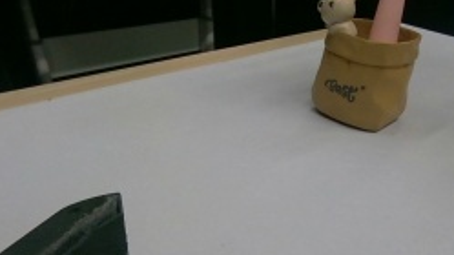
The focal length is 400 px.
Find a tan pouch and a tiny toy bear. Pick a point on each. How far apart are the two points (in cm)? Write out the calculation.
Tan pouch: at (365, 68), depth ≈ 31.2 cm
Tiny toy bear: at (336, 10), depth ≈ 31.1 cm
Gap across the image ≈ 5.1 cm
Depth gap = 31.2 - 31.1 = 0.1 cm
Total distance = √(gap across the image² + depth gap²) = √(5.1² + 0.1²) = 5.1 cm
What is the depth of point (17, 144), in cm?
28.7
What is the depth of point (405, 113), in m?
0.384
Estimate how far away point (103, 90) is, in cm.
38.2
